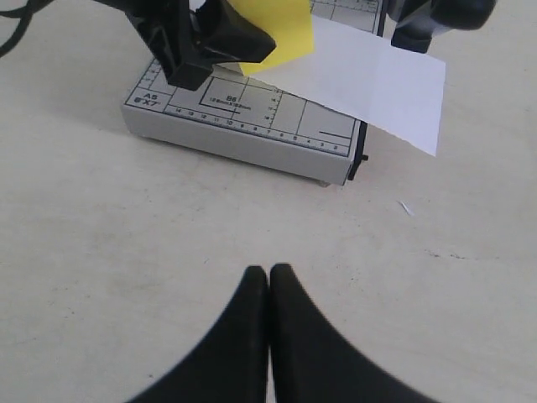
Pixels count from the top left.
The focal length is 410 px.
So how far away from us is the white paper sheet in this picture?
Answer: The depth of the white paper sheet is 35.0 centimeters.
